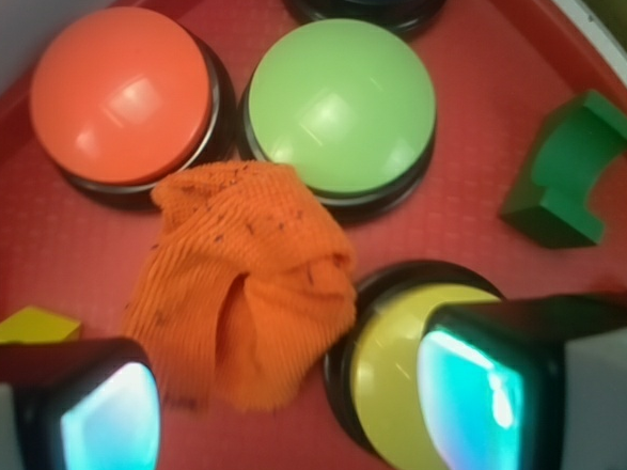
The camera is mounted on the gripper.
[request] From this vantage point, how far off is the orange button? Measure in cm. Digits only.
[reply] 12.4
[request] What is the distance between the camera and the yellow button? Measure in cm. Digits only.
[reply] 12.4
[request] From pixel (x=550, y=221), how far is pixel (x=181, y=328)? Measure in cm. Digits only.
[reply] 15.0
